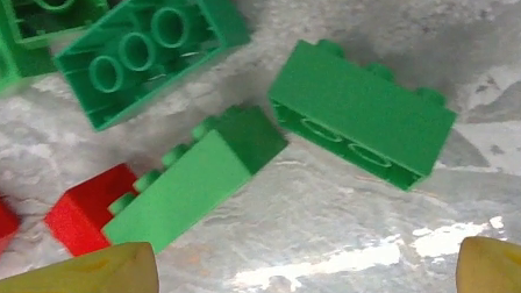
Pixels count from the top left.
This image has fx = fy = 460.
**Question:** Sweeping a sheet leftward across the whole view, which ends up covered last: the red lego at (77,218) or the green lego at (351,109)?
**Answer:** the red lego

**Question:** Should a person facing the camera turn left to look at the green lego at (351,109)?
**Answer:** yes

